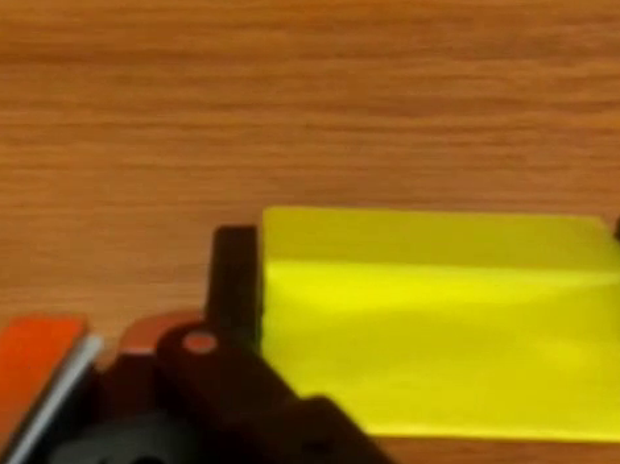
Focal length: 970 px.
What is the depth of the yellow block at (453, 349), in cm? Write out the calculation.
True size ≈ 3.5 cm
Edge pixels: (451, 435), (458, 214)
Size in the image = √((458 − 451)² + (435 − 214)²) = 221 px
Depth = focal length × true size ÷ size in the image = 970 × 3.5 ÷ 221 = 15.4 cm
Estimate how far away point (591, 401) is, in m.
0.146
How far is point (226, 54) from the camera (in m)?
0.237
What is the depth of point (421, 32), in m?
0.235
